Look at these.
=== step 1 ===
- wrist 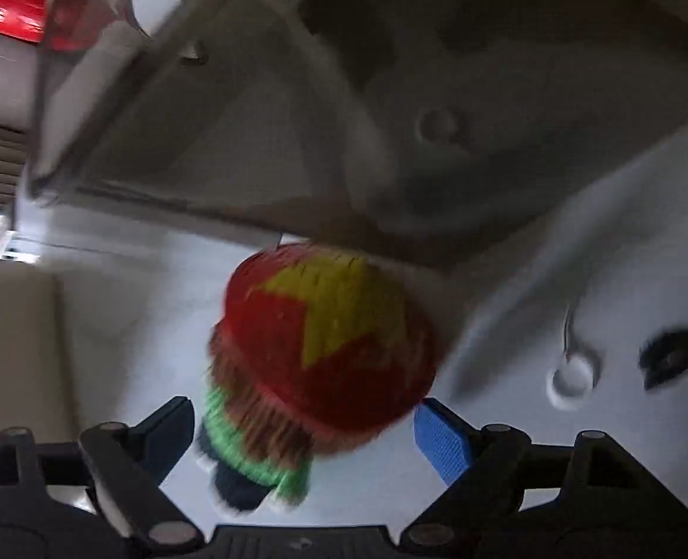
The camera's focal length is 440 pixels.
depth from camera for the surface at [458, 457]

The surface at [458, 457] appears at a camera distance of 96 mm.

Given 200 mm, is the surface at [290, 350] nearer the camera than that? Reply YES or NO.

YES

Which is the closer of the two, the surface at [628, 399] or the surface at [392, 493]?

Between the surface at [628, 399] and the surface at [392, 493], the lens is nearest to the surface at [628, 399].

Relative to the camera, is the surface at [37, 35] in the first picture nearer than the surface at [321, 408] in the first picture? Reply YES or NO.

NO

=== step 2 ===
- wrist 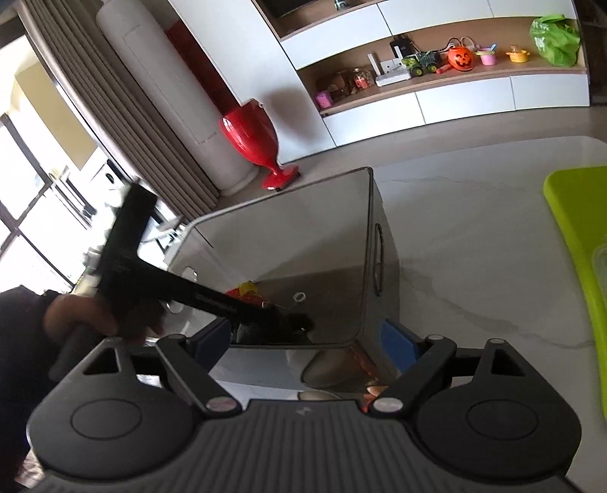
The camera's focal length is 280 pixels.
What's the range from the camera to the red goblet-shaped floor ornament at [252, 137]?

The distance between the lens and the red goblet-shaped floor ornament at [252, 137] is 1412 mm.

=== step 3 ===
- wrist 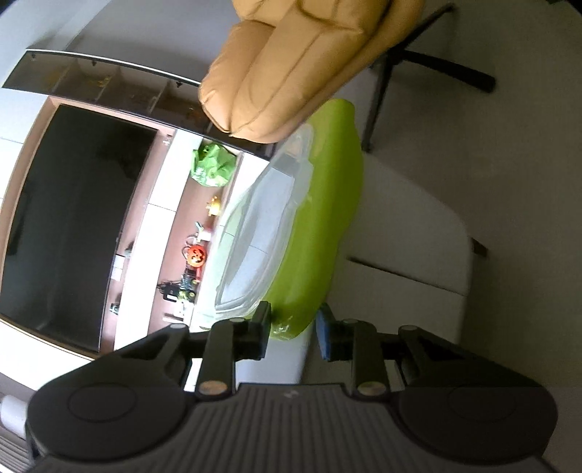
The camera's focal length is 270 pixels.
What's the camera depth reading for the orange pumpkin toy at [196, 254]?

Relative to the camera, the orange pumpkin toy at [196, 254] sits at a depth of 1817 mm.

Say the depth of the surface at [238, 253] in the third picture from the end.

The surface at [238, 253] in the third picture from the end lies at roughly 192 mm from the camera.

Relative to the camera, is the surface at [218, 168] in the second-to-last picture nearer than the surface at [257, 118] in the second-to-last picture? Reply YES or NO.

NO

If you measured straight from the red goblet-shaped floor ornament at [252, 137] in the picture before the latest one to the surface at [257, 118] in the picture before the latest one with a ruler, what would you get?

The surface at [257, 118] in the picture before the latest one lies at a distance from the red goblet-shaped floor ornament at [252, 137] in the picture before the latest one of about 110 mm.

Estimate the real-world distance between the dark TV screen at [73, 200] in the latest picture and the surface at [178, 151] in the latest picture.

Straight-line distance, the dark TV screen at [73, 200] in the latest picture to the surface at [178, 151] in the latest picture: 888 mm.

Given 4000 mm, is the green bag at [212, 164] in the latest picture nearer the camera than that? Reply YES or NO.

YES

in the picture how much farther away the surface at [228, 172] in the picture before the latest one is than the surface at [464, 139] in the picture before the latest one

The surface at [228, 172] in the picture before the latest one sits deeper in the scene than the surface at [464, 139] in the picture before the latest one, by 724 mm.

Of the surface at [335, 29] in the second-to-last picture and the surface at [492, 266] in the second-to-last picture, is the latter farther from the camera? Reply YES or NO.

NO

